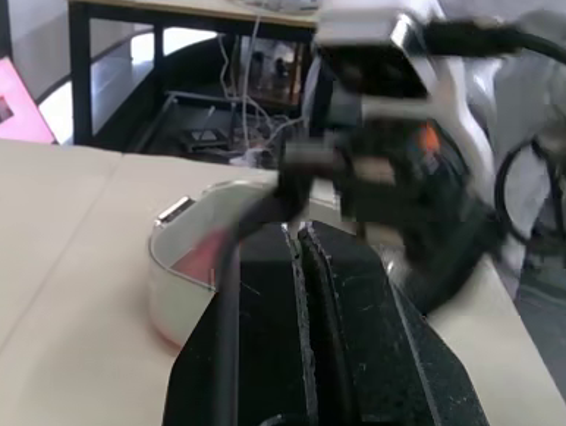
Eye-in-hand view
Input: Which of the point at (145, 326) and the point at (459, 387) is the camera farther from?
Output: The point at (145, 326).
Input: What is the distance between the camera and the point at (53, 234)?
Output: 50.7 cm.
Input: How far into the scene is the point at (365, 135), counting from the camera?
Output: 24.9 cm.
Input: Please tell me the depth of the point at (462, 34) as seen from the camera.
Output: 21.6 cm.
